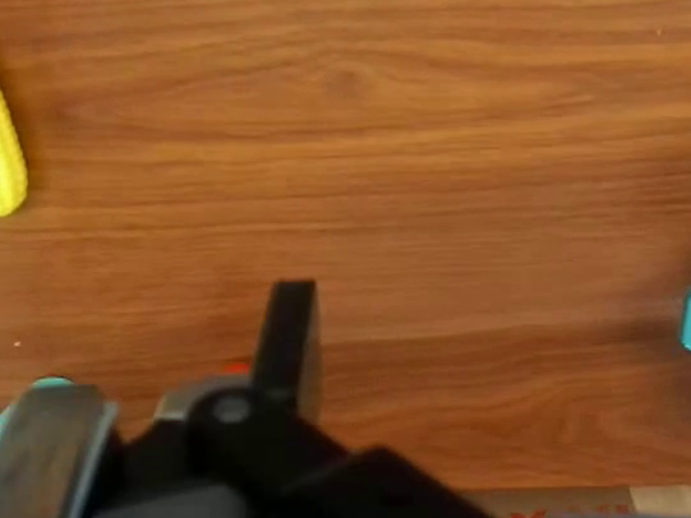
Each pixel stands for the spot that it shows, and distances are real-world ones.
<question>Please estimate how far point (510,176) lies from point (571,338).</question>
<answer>about 3.6 in</answer>
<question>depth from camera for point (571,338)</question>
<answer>about 18.6 in</answer>
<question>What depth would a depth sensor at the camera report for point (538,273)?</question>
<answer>about 18.1 in</answer>
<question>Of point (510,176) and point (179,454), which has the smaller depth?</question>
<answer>point (179,454)</answer>
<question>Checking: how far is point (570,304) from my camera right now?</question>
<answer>about 18.3 in</answer>
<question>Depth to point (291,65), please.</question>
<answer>about 17.0 in</answer>
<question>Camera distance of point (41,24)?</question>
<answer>about 17.1 in</answer>
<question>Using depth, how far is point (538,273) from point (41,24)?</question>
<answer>about 10.3 in</answer>
